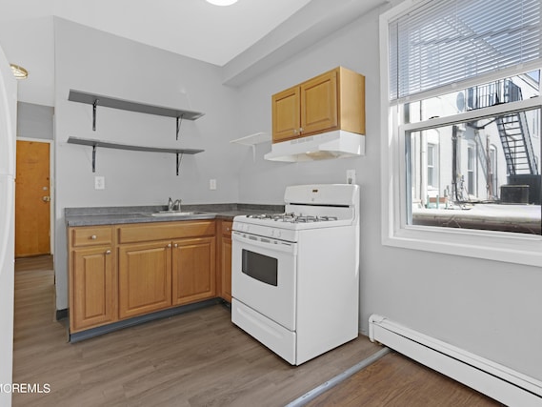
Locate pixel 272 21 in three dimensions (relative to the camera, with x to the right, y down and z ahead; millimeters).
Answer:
(14, -1571, 2612)

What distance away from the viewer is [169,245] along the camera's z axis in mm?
2466

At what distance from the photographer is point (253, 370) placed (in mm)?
1793

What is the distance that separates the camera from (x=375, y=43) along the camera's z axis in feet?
7.14

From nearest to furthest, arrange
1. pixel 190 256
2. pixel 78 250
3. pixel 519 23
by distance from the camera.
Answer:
pixel 519 23, pixel 78 250, pixel 190 256

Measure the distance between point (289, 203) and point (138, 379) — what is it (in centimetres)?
167

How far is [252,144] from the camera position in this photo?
3364mm

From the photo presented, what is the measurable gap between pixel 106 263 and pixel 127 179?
0.97 meters

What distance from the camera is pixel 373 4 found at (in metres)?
2.12

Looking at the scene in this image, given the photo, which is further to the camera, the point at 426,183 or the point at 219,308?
the point at 219,308

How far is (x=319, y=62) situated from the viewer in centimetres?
261

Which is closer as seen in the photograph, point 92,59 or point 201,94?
point 92,59

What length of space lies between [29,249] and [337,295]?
5221 mm

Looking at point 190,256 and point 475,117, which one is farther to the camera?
point 190,256

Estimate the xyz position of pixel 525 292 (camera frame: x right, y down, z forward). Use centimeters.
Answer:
(124, 43, 153)

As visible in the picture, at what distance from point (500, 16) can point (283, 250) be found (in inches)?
67.8

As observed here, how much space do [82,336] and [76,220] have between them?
0.83 metres

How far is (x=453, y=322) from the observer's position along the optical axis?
179cm

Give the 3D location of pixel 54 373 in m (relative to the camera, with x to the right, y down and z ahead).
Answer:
(-1.26, 0.99, 1.71)

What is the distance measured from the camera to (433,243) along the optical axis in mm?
1864

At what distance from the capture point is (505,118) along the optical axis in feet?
5.59

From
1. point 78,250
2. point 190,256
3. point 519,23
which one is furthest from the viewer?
point 190,256

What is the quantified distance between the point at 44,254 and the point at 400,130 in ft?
18.5
